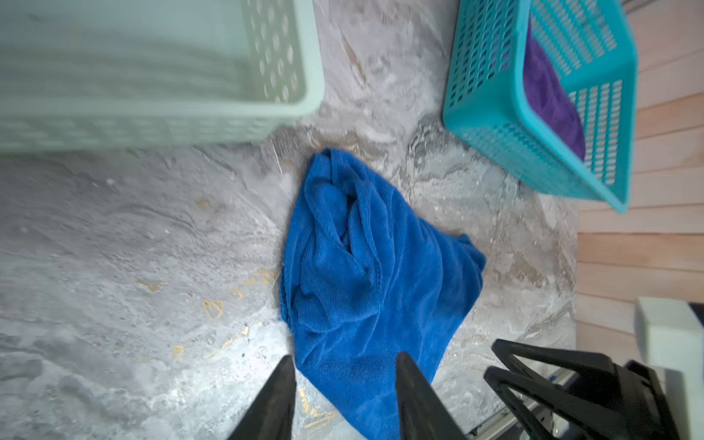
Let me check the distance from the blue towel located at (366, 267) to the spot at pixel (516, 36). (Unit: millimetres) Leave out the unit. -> 226
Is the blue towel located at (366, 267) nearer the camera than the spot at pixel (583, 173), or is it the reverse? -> blue towel located at (366, 267)
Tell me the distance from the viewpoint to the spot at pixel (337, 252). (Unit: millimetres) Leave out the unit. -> 216
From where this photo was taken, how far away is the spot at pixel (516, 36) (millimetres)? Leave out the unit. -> 210
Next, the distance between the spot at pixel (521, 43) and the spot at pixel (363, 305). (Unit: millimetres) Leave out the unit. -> 247
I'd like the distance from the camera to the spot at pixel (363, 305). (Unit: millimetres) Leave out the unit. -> 206
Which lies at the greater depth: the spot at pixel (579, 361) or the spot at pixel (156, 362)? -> spot at pixel (579, 361)
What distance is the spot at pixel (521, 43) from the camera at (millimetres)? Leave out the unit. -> 209
